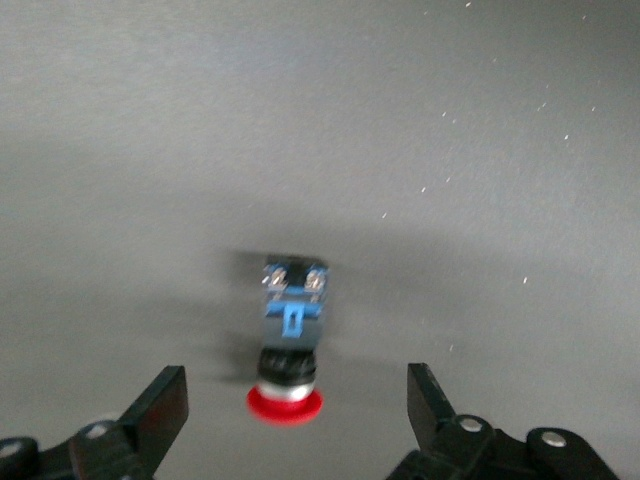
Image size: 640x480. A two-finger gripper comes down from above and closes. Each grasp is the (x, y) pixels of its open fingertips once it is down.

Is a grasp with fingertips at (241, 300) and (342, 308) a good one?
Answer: Yes

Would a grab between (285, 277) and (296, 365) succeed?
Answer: No

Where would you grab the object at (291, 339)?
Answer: [[242, 322], [338, 323]]

